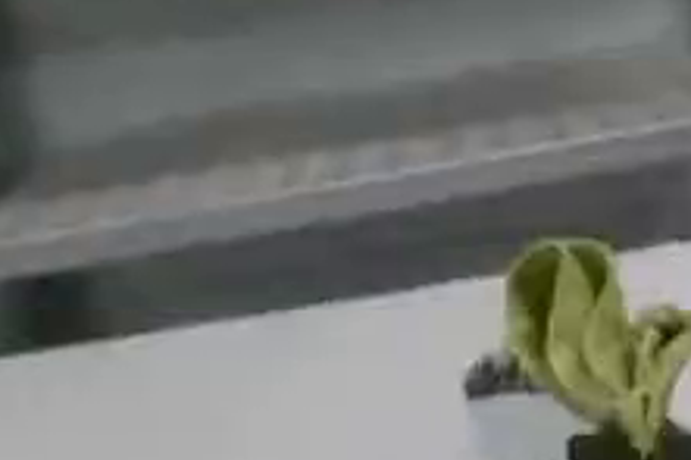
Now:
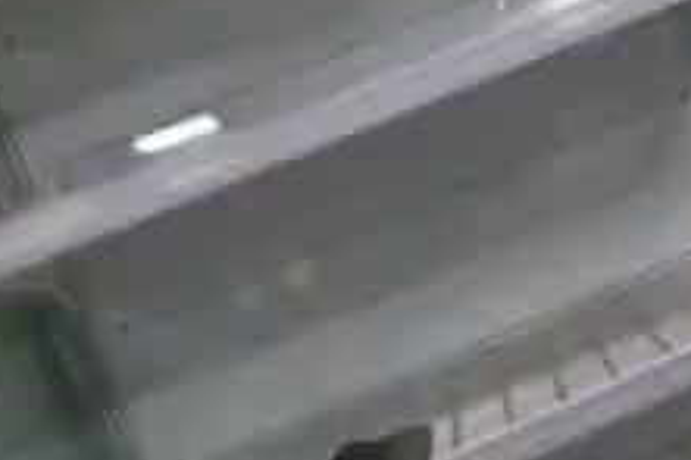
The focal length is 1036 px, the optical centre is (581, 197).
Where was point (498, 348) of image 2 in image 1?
[405, 96]
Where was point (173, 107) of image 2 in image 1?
out of view
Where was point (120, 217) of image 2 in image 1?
out of view
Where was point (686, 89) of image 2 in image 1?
out of view
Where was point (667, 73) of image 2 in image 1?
out of view
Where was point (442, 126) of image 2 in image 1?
out of view
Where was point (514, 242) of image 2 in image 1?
out of view
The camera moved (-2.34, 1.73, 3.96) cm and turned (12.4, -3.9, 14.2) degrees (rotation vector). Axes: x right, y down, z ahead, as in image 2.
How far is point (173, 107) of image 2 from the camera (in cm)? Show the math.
Same point in image 1: out of view, so can't triangulate
Depth by eye ≈ 133.0 cm
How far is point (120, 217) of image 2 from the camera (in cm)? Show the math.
Same point in image 1: out of view, so can't triangulate
Depth by eye ≈ 98.0 cm
